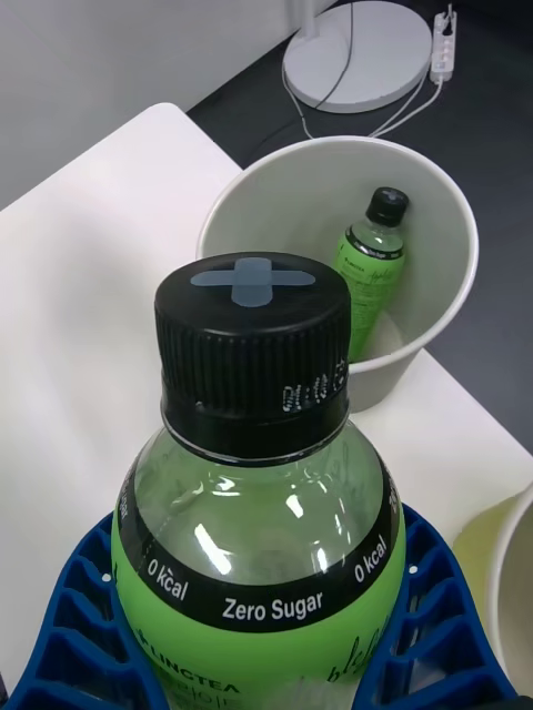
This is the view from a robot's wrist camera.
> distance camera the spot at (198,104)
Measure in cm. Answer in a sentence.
From the lens, the spot at (198,104) is about 180 centimeters away.
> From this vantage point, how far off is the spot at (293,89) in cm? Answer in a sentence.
From the viewpoint of this photo, the spot at (293,89) is 170 centimeters away.
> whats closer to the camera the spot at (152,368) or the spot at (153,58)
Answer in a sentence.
In this photo, of the spot at (152,368) and the spot at (153,58), the one closer to the camera is the spot at (152,368).
